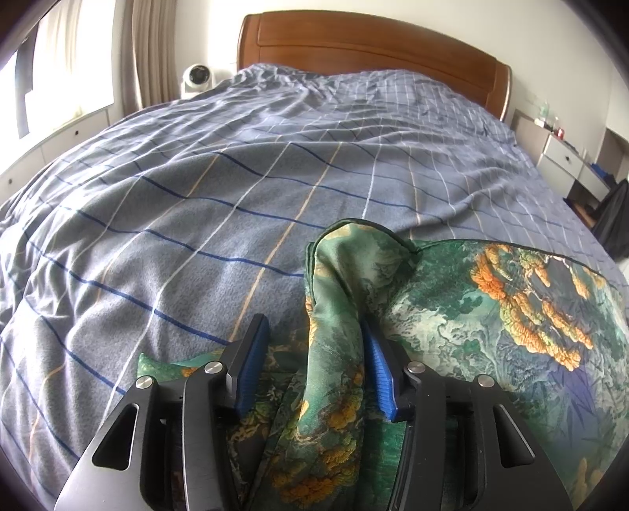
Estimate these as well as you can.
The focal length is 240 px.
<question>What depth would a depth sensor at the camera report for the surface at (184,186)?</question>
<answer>0.177 m</answer>
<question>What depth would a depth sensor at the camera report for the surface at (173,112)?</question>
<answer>0.474 m</answer>
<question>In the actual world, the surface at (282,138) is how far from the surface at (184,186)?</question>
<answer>0.171 m</answer>
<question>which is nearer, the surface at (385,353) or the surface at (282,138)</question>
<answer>the surface at (385,353)</answer>
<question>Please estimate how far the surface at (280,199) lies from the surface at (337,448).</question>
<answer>0.172 m</answer>
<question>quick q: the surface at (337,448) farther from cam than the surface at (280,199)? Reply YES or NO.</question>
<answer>NO</answer>
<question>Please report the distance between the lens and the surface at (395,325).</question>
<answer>0.111 m</answer>
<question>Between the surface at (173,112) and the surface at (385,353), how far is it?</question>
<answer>0.700 m</answer>
